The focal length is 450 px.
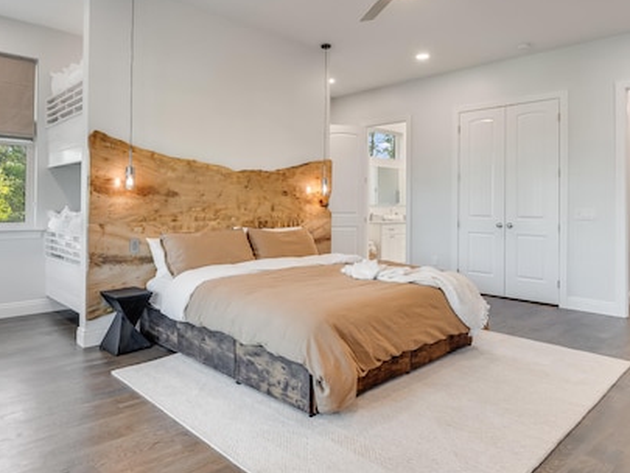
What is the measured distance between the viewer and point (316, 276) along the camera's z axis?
3.63 meters

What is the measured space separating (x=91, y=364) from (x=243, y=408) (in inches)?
53.3

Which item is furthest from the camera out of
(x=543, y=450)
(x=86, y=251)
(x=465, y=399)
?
(x=86, y=251)

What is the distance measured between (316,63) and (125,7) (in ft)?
7.94

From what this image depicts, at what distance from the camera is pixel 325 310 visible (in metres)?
2.64

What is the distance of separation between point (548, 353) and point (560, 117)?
2.98 m

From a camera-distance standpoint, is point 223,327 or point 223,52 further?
point 223,52

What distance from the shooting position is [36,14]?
4.17m

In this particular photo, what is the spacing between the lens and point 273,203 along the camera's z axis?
4.99 m

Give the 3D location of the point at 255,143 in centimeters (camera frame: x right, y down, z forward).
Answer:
(-65, -102, 485)

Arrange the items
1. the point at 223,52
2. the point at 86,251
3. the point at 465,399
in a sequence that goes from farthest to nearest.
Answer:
the point at 223,52 → the point at 86,251 → the point at 465,399

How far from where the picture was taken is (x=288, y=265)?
4.01 metres

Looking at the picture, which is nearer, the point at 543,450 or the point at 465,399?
the point at 543,450

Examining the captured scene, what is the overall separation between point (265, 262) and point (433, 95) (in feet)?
12.6

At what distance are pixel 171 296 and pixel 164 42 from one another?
2.32 metres

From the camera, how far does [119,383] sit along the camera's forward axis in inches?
116

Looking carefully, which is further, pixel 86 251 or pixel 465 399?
pixel 86 251

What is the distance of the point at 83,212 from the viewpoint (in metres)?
3.59

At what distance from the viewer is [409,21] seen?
4.49 m

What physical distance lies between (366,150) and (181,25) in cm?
345

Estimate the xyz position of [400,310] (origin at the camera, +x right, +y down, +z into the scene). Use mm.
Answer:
(548, 475, 3037)

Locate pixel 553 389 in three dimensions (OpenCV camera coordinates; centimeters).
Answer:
(149, 96, 304)

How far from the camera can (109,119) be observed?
144 inches
